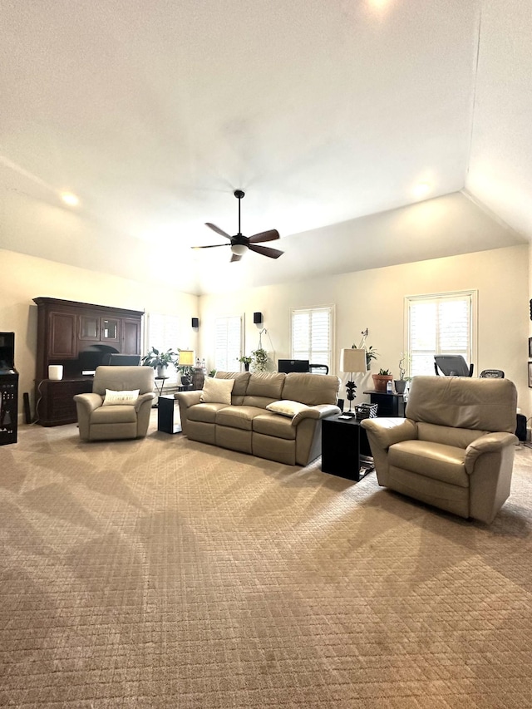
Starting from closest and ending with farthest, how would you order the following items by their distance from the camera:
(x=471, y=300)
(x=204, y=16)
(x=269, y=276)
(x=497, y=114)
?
1. (x=204, y=16)
2. (x=497, y=114)
3. (x=471, y=300)
4. (x=269, y=276)

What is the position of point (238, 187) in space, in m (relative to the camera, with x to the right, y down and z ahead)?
(-0.39, -2.39, 4.54)

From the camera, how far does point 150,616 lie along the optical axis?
5.41 ft

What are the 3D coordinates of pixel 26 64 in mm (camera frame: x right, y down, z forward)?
(-1987, -2404, 2627)

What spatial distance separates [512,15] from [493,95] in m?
0.72

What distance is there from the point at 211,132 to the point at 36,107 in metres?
1.68

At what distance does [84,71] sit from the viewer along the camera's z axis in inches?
105

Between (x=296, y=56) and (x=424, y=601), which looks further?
(x=296, y=56)

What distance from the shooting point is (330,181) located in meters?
4.40

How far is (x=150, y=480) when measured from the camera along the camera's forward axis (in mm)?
3334

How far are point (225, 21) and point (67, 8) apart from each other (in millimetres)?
1079

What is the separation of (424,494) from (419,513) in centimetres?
17

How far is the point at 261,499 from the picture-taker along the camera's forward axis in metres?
2.96

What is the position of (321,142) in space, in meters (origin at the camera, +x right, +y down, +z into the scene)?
(0.62, -2.37, 3.54)

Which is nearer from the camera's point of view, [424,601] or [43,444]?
[424,601]

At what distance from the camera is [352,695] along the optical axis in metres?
1.28

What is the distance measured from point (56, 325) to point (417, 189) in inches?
259

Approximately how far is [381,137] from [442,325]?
3.66 m

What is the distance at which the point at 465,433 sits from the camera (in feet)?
10.0

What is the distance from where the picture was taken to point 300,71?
8.63 ft

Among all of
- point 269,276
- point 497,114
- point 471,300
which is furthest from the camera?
point 269,276

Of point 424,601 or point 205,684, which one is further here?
point 424,601

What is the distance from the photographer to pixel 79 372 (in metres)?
6.36
